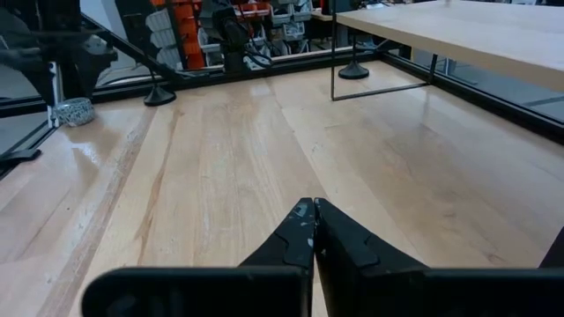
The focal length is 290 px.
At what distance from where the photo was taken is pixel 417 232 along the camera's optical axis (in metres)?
0.253

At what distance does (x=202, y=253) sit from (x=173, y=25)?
102.40 inches

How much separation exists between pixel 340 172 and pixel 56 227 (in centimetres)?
32.2

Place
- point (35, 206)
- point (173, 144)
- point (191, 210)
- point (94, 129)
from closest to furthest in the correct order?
point (191, 210)
point (35, 206)
point (173, 144)
point (94, 129)

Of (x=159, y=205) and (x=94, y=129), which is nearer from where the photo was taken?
(x=159, y=205)

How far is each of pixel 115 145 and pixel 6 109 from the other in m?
0.392

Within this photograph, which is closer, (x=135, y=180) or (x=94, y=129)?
(x=135, y=180)

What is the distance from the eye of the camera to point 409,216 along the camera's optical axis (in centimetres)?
27.2

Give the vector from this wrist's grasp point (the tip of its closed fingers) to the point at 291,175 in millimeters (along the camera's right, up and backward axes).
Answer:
(-1, 0, -236)

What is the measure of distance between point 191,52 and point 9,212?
242.0 cm

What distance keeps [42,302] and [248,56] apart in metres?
0.622

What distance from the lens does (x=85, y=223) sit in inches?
12.12

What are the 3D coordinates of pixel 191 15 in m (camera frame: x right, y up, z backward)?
(-0.744, 1.177, -2.296)

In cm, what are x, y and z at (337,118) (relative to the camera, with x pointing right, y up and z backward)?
(8.8, 6.9, -46.8)

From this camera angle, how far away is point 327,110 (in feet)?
1.639

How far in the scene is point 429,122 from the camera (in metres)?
0.427

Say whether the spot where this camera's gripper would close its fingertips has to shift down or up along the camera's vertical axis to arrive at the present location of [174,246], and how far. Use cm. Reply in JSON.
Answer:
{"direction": "down", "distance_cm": 6.3}

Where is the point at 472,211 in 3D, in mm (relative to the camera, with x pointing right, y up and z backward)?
(180, -49, -268)

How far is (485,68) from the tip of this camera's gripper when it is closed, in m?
0.182

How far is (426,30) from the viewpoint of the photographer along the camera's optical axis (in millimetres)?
278

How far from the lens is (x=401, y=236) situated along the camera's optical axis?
0.252m

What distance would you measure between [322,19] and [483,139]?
2.027 meters

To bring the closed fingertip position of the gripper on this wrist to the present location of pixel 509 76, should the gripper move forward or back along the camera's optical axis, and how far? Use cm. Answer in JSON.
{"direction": "forward", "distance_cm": 7.4}

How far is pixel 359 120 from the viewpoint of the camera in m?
0.454

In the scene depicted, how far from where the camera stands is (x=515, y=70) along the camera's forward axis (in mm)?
179

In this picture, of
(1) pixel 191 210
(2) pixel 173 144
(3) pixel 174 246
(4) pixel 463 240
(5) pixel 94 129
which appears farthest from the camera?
(5) pixel 94 129

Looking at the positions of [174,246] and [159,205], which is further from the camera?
[159,205]
